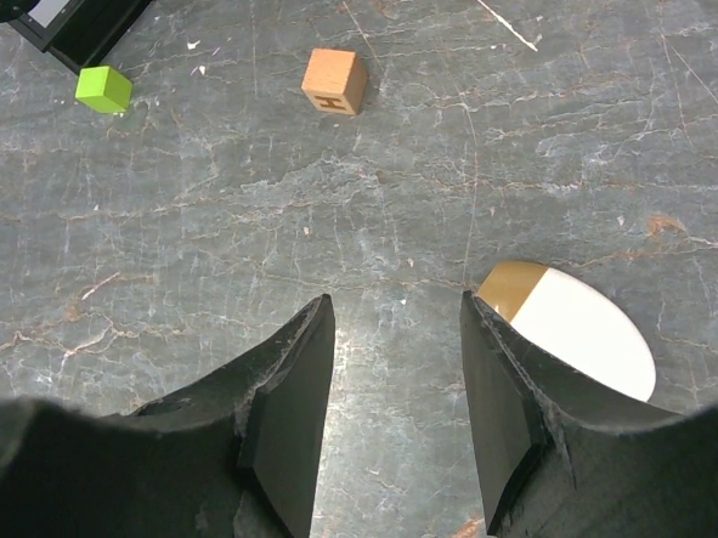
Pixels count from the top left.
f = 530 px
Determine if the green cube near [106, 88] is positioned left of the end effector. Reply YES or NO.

YES.

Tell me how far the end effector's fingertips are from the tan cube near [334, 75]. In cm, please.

22.1

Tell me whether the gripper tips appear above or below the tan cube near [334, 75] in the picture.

Below.

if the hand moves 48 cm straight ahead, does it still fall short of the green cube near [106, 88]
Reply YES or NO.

NO.

